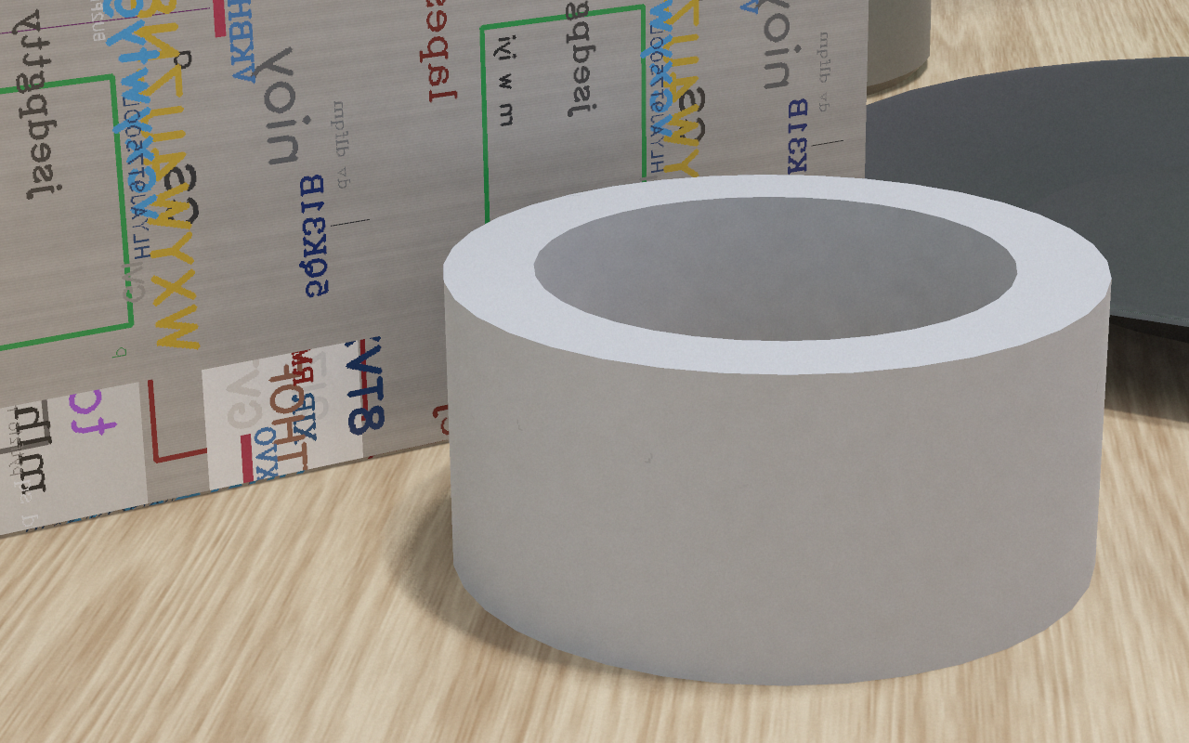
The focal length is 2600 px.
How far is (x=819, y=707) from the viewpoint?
0.371 metres

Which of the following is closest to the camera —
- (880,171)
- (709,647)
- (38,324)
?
(709,647)

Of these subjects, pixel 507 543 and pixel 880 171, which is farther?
pixel 880 171

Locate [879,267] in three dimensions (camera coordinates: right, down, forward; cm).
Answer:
(4.9, -1.8, 44.4)

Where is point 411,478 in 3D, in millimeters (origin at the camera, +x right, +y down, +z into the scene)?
(-32, 19, 455)

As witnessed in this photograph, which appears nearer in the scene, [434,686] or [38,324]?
[434,686]

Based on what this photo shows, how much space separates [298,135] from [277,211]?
13 millimetres

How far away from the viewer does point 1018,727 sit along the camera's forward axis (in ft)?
1.194

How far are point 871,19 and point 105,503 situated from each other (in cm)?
32.9

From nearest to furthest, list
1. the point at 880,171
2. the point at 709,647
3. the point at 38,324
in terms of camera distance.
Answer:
the point at 709,647 < the point at 38,324 < the point at 880,171

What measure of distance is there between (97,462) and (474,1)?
10.1cm

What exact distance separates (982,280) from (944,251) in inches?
0.42

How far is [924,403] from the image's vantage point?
36.6 cm

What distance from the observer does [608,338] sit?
0.376 meters

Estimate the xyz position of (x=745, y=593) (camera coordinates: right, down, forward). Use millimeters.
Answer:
(22, 32, 373)

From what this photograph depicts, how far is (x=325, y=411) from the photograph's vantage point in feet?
1.494

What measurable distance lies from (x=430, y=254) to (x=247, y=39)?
0.053 meters

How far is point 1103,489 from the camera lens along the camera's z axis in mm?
446

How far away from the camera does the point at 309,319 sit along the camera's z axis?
0.449 m

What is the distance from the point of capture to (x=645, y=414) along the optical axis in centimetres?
36.8

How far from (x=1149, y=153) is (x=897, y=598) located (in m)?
0.284

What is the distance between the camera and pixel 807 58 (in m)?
0.486

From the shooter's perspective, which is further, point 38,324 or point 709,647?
point 38,324
